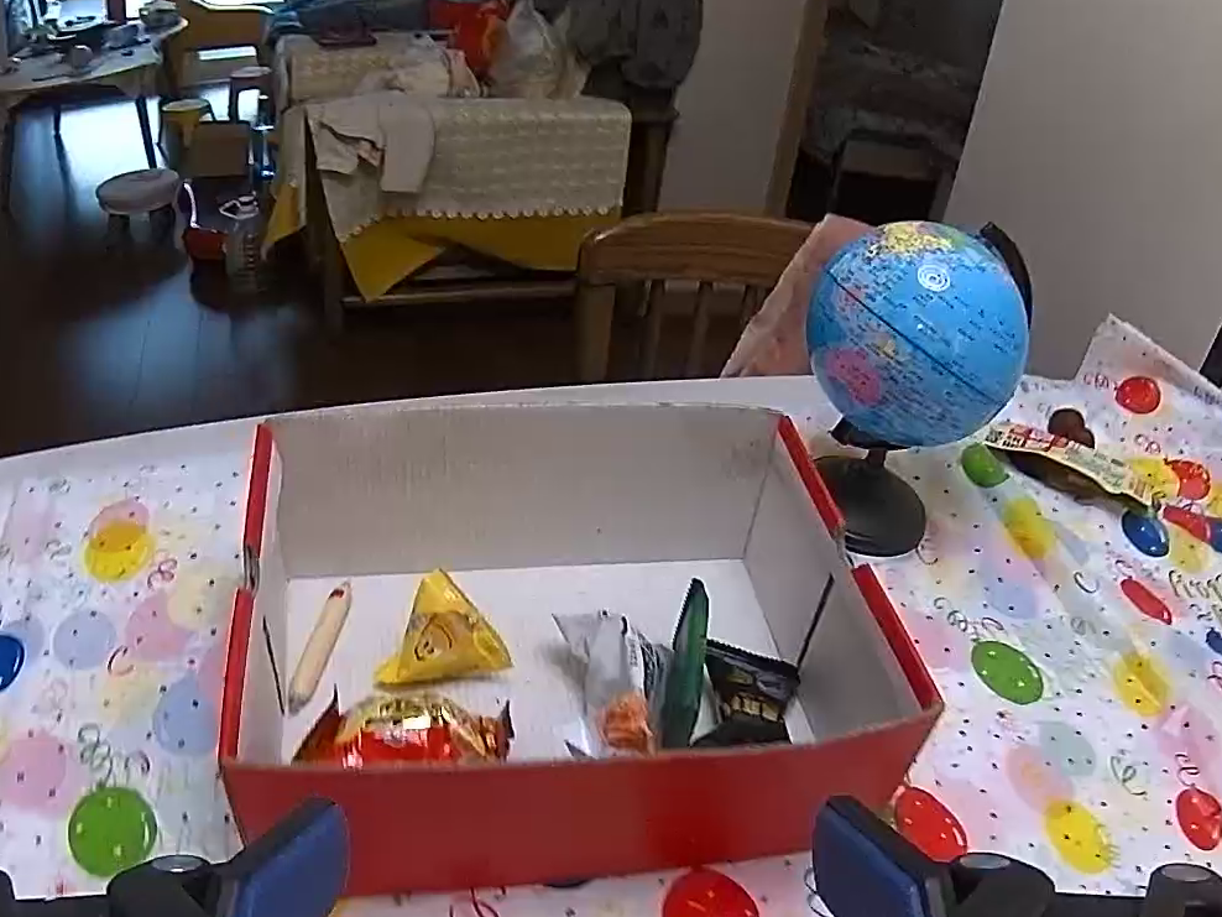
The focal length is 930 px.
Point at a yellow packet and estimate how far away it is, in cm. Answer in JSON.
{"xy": [450, 640], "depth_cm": 46.2}
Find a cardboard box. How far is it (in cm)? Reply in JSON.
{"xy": [553, 511], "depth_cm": 52.2}
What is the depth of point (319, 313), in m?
2.27
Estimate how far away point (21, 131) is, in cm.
335.6
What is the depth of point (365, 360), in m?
2.13
